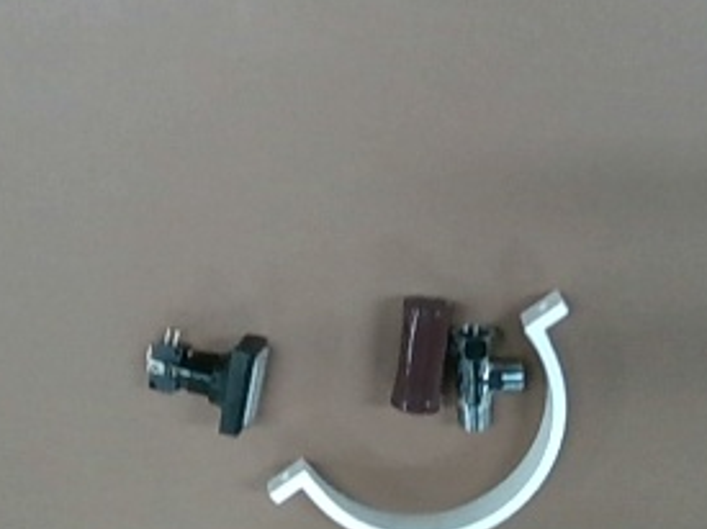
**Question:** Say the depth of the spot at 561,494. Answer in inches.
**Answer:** 23

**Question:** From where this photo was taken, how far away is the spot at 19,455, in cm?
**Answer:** 58

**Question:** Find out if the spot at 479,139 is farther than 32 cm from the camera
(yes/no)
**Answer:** Yes

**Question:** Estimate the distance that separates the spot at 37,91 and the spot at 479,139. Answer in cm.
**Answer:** 24

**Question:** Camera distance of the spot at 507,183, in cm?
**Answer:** 55

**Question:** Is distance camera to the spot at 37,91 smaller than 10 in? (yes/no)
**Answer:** No

